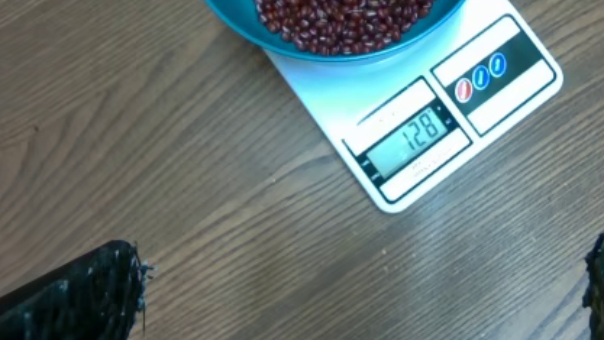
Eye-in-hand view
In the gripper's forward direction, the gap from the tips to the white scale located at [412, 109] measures 0.203 metres.
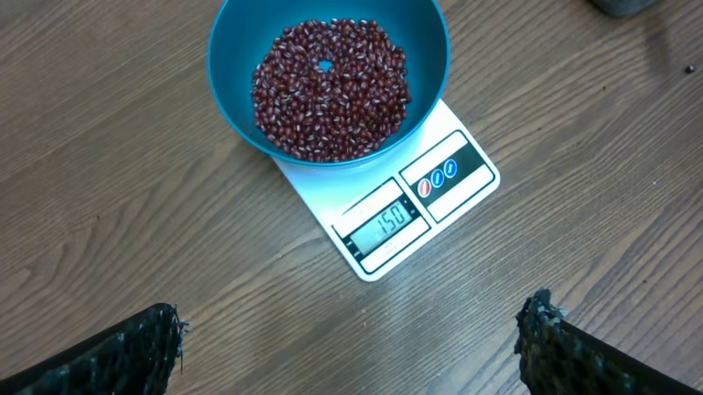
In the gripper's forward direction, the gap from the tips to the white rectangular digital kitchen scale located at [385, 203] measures 0.201 metres.
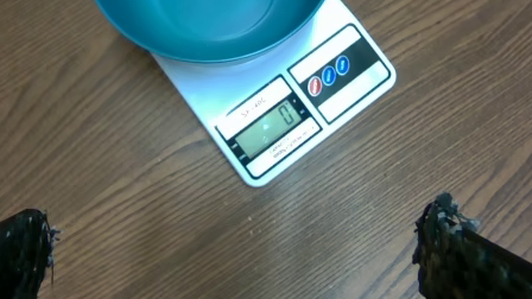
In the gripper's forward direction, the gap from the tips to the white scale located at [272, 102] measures 0.203 metres.
